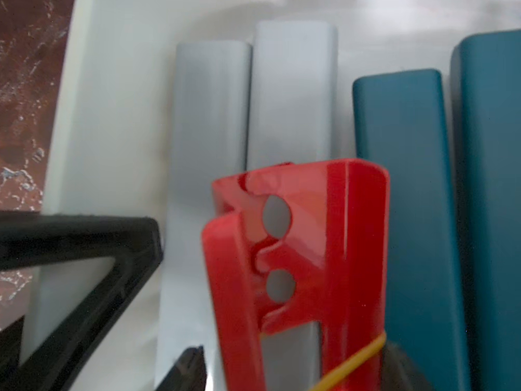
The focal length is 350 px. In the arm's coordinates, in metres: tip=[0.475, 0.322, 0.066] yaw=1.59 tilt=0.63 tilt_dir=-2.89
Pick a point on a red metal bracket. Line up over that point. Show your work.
Red metal bracket: at (335, 194)
Going straight down, the gripper lands at: (295, 358)
Offset right in the image ~ 0.013 m
Offset up in the image ~ 0.043 m
Image right, in the arm's axes = (cos(yaw), sin(yaw)) = (cos(1.59), sin(1.59)) = (-0.019, 1.000)
Image up, in the arm's axes = (-sin(yaw), cos(yaw)) = (-1.000, -0.019)
Move = offset right * image right + offset up * image up = 0.013 * (-0.019, 1.000) + 0.043 * (-1.000, -0.019) = (-0.043, 0.012) m
New position = tip + move = (0.475, 0.322) + (-0.043, 0.012) = (0.432, 0.334) m
Length of the move = sqrt((-0.043)**2 + 0.012**2) = 0.045 m
Lined up before the move (within 0.02 m)? 0.045 >= 0.02, so no
